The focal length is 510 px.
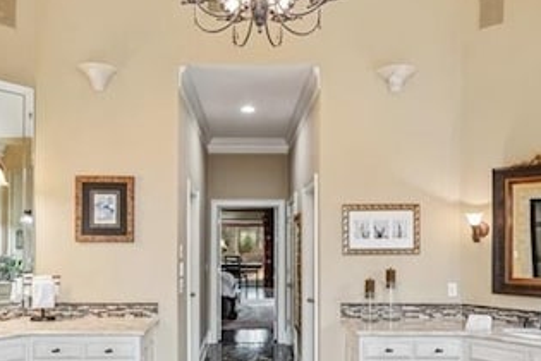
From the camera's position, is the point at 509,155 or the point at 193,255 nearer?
the point at 509,155

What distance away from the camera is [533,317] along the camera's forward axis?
13.0 feet

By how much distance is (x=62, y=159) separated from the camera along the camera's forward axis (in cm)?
431

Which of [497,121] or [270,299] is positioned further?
[270,299]

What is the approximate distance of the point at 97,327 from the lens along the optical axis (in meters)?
3.72

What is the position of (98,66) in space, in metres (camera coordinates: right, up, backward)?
(-1.42, 0.91, -4.26)

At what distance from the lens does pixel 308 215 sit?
17.2 ft

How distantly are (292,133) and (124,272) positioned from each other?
336 centimetres

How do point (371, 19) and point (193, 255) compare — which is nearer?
point (371, 19)

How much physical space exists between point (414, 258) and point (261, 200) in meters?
3.69

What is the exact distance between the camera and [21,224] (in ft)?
13.6

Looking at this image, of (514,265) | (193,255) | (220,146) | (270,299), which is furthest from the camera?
(270,299)

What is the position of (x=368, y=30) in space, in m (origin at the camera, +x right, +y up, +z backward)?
(0.83, 1.26, -4.59)

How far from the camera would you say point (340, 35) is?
4.56 metres

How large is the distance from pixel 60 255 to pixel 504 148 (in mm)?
3820

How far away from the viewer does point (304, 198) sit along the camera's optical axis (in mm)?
5417

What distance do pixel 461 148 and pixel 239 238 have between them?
13.5 m

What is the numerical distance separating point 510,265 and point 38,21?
4431mm

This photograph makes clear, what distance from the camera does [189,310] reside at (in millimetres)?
5393

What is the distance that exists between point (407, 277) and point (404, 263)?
12cm

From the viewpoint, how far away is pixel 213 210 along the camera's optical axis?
25.8 ft

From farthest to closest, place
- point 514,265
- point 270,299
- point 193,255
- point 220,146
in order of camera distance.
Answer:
point 270,299 → point 220,146 → point 193,255 → point 514,265

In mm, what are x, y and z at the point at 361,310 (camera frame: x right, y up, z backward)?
(785, -1137, -4303)
